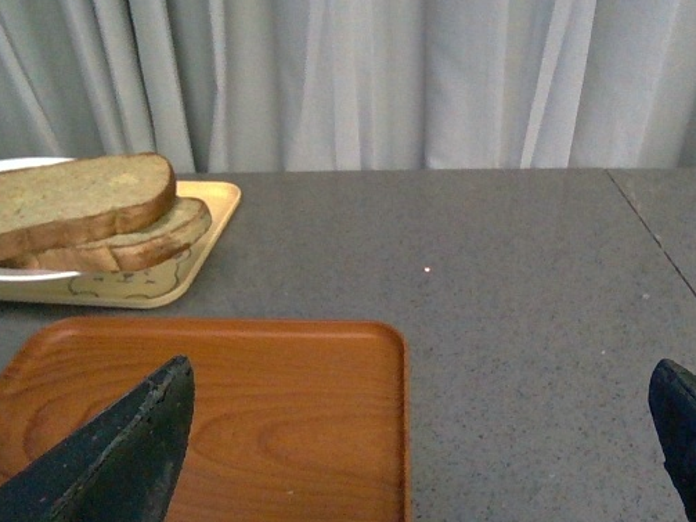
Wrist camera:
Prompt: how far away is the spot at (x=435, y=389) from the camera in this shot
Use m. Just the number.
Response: 0.402

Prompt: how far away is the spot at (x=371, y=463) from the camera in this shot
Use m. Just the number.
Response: 0.354

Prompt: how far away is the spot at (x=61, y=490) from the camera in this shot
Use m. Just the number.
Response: 0.069

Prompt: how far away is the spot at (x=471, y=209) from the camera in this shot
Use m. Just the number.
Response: 0.619

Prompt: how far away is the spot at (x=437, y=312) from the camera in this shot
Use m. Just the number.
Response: 0.474

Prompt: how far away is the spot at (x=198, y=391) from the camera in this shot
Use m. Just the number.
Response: 0.412

